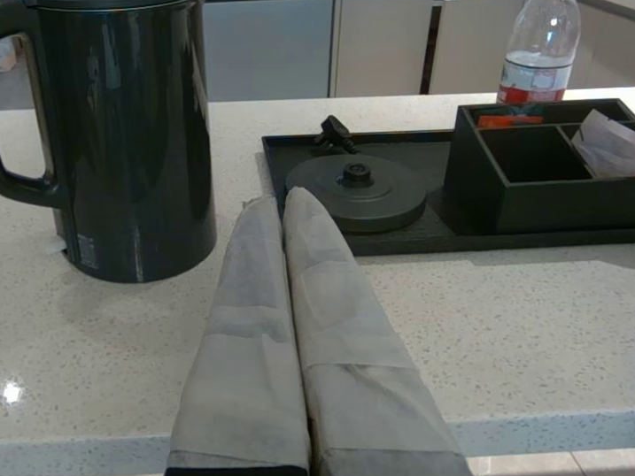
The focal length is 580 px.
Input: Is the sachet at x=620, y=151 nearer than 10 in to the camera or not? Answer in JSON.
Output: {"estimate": false}
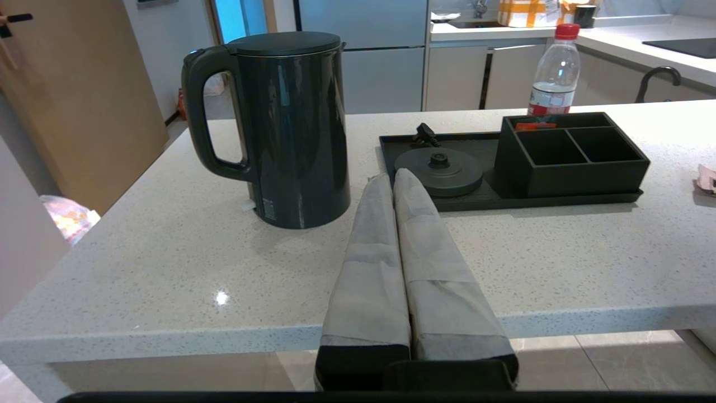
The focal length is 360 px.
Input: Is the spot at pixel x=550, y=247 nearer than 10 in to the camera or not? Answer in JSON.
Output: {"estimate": false}
